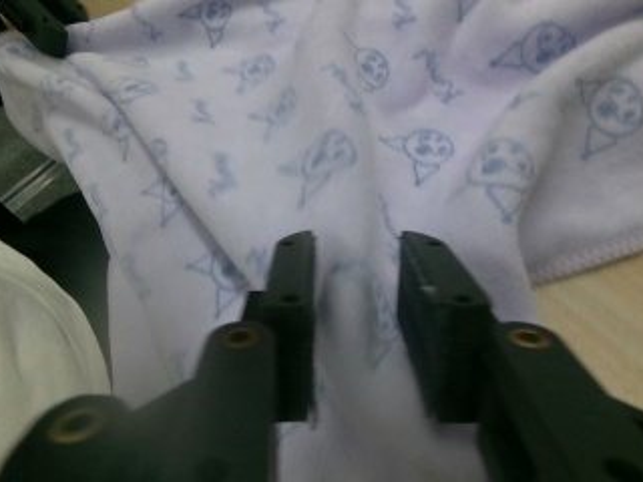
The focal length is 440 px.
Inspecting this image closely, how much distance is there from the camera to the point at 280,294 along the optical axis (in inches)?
3.10

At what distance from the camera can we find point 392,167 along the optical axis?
15.9 centimetres

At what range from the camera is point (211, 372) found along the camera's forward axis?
6.2 centimetres

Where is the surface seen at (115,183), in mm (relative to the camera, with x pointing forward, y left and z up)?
(194, 92, 26)

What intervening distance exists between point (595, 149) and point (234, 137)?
13.6 cm

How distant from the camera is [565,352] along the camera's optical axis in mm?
66

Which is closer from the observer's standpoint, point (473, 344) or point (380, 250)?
point (473, 344)

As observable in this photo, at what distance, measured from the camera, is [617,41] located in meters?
0.14

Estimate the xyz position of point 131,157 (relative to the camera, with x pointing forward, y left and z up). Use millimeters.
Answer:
(198, 87, 38)

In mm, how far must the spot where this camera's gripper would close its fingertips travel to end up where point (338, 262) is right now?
12

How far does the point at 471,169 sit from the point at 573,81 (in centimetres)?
4.5

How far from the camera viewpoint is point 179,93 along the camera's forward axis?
21.4 centimetres

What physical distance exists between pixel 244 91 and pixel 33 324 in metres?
0.18

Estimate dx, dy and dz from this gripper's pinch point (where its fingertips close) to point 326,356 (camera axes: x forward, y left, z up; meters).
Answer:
(-0.004, 0.007, -0.020)

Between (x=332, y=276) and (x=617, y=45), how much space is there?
0.383 ft

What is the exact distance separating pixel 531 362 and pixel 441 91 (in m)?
0.14

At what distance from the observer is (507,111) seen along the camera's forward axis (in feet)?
0.46

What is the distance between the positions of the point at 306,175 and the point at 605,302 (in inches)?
4.10

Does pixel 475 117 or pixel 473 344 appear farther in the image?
pixel 475 117

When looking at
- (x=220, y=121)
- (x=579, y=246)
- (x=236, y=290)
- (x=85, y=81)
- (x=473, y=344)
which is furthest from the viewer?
(x=85, y=81)

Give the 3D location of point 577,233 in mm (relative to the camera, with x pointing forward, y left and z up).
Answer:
(120, -71, 2)

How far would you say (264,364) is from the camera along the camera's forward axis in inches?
2.52

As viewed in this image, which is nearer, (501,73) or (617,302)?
(617,302)

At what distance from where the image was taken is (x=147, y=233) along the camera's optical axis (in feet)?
0.58

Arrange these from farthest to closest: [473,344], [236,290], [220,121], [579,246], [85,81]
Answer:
1. [85,81]
2. [220,121]
3. [236,290]
4. [579,246]
5. [473,344]

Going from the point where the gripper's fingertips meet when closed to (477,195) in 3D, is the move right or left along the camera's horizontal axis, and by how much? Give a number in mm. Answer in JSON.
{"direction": "right", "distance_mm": 34}

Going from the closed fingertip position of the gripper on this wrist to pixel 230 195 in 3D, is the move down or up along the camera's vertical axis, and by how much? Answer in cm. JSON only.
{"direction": "up", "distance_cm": 2.6}
